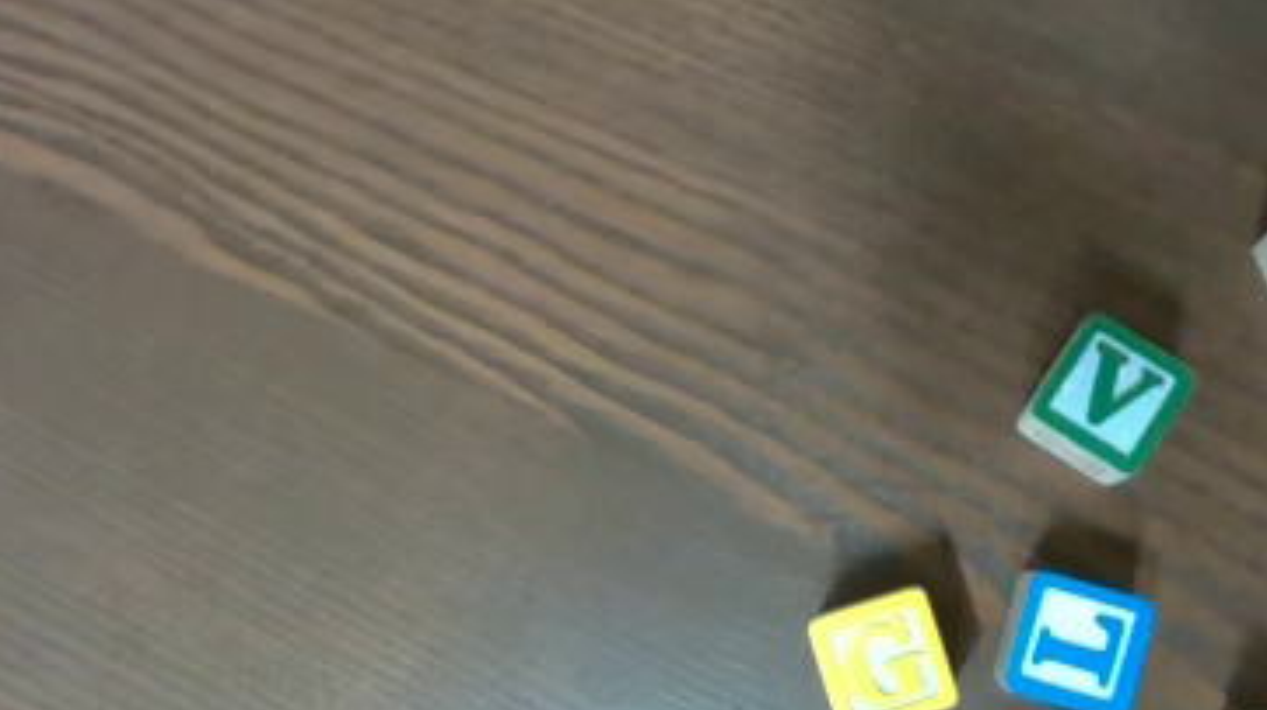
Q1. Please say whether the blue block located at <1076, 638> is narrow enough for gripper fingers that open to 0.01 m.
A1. nope

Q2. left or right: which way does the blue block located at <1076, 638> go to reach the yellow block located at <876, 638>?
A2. left

